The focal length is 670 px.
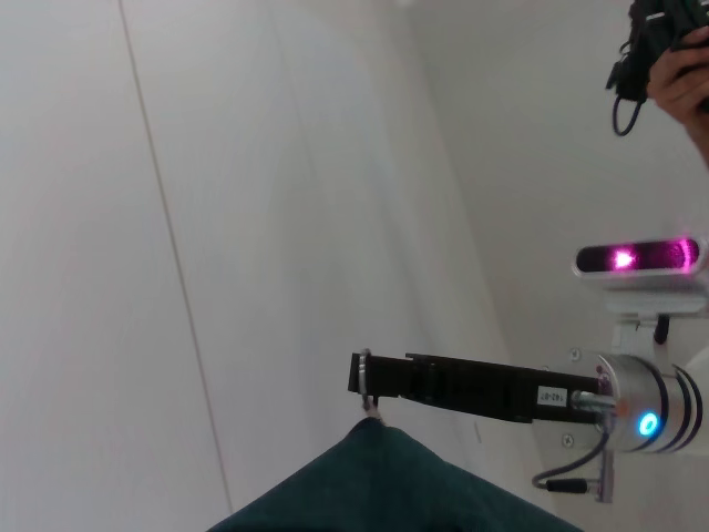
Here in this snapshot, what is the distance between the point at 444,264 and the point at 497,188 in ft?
1.131

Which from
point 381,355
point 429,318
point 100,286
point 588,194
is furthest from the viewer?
point 588,194

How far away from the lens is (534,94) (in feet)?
5.341

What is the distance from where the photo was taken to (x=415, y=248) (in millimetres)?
1296

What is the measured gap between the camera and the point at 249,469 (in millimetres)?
697

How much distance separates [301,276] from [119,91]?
0.327 m

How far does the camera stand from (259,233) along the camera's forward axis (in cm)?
84.4

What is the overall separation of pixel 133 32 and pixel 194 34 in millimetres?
117

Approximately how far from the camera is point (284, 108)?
100.1 centimetres

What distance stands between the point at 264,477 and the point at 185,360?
15.5 centimetres

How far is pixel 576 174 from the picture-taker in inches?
61.98

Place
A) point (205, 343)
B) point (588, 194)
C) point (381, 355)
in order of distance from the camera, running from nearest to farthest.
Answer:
point (205, 343) → point (381, 355) → point (588, 194)

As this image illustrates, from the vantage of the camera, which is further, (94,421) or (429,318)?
(429,318)

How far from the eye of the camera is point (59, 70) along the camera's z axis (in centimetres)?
63.8

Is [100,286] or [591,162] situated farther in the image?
[591,162]

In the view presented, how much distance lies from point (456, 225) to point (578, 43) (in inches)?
20.16

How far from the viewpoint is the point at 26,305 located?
0.532 meters

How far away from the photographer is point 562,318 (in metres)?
1.564

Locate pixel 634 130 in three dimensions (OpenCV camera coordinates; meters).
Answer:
(0.644, -0.312, 1.528)

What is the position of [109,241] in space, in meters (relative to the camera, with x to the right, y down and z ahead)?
(-0.219, -0.026, 0.626)

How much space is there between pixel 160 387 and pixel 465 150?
1235mm

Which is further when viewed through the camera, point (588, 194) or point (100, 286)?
point (588, 194)

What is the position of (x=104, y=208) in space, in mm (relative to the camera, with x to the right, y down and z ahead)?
(-226, -56, 634)
